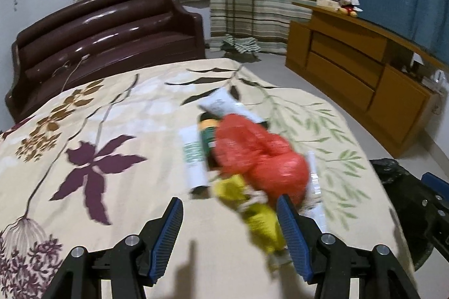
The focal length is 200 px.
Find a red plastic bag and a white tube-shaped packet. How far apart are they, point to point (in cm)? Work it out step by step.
Red plastic bag: at (263, 156), depth ≈ 16.5 cm
White tube-shaped packet: at (193, 151), depth ≈ 19.7 cm
Difference across the image ≈ 6.5 cm
Depth difference = 19.7 - 16.5 = 3.2 cm
Total distance = √(difference across the image² + depth difference²) = √(6.5² + 3.2²) = 7.2 cm
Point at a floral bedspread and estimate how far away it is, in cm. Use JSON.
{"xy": [94, 165], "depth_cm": 19.3}
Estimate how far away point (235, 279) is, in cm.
12.3
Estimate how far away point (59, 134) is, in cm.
23.7
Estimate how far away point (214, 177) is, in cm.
18.8
